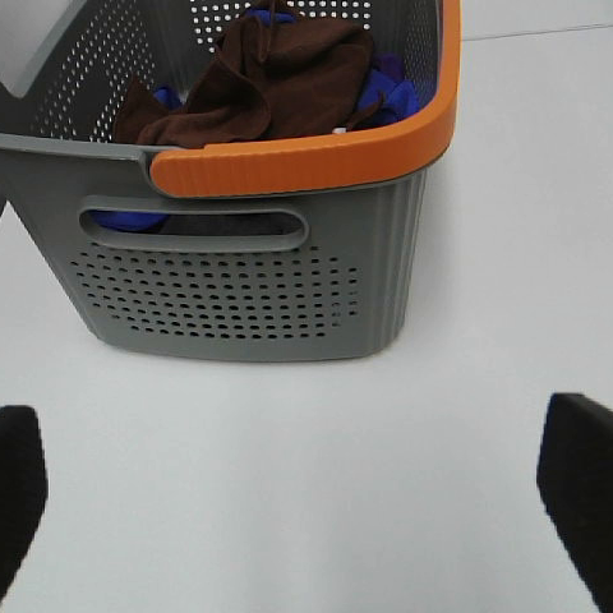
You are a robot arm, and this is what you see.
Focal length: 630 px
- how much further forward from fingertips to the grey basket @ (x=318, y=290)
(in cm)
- Roughly 23.7 cm
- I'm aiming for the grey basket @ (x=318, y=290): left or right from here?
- Right
